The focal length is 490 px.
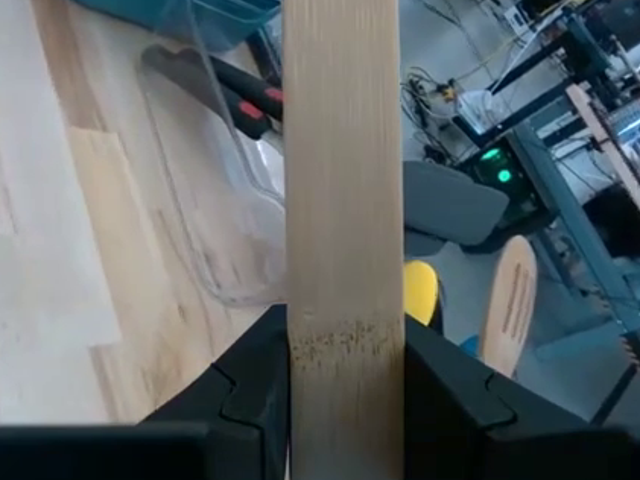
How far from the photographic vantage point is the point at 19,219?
267 mm

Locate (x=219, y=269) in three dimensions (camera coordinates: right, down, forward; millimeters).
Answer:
(-73, 21, 355)

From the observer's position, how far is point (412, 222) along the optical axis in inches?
13.33

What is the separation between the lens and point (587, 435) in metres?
0.04

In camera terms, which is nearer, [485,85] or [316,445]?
[316,445]

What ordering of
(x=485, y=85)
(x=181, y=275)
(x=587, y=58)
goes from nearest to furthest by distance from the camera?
(x=181, y=275) → (x=587, y=58) → (x=485, y=85)

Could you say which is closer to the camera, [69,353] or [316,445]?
[316,445]

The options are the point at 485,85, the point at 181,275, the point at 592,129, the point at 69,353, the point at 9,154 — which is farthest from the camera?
the point at 485,85

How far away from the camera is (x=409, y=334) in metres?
0.09

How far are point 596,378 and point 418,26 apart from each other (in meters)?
2.93

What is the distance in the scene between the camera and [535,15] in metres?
3.96

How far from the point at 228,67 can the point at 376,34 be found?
0.34 m

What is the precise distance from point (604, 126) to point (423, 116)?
1.09 meters

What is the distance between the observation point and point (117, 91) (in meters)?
0.36

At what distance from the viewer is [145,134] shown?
36.4cm

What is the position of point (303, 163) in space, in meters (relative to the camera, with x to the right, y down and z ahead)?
(-0.003, -0.013, 0.085)

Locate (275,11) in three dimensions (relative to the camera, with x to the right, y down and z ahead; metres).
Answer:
(-0.041, -0.210, 0.452)

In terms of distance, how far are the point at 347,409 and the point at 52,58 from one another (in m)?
0.35

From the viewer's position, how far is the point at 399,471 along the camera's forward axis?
8.5cm

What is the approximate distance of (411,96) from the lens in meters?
3.36

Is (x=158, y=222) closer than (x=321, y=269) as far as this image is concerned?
No

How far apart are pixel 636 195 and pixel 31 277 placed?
274.8 cm

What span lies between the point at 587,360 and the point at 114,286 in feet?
11.54
